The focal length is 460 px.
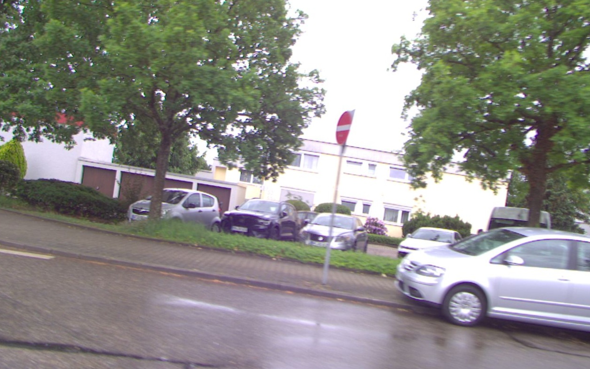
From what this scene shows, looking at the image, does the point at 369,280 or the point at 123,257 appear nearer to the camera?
the point at 123,257

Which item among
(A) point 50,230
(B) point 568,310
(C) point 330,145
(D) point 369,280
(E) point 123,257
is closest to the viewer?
(B) point 568,310

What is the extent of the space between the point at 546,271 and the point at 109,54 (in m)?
7.56

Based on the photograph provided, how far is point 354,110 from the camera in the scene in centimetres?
804

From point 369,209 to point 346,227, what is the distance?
60.5 ft

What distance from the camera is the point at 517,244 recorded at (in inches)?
279

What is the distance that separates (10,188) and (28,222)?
645 cm

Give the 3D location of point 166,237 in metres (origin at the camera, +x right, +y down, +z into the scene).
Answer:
(-3.01, 1.20, 10.87)

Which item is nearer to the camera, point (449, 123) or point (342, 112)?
point (342, 112)

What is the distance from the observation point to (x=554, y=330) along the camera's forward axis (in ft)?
24.7

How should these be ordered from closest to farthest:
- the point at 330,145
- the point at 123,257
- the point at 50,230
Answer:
the point at 123,257 < the point at 50,230 < the point at 330,145

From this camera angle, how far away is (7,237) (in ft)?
27.0

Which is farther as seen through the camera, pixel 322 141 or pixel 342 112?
pixel 322 141

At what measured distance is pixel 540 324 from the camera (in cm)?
711

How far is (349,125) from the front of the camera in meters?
8.09

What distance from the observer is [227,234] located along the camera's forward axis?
486 inches

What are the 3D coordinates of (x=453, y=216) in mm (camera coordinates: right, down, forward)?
(11076, 2141, 32341)

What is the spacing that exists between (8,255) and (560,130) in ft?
40.1

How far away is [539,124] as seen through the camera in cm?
1256

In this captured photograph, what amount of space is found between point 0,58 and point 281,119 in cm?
721

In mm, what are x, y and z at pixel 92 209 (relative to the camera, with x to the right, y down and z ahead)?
(-7149, 862, 16372)

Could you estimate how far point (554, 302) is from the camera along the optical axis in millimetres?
6894

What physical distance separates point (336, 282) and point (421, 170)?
16.2ft
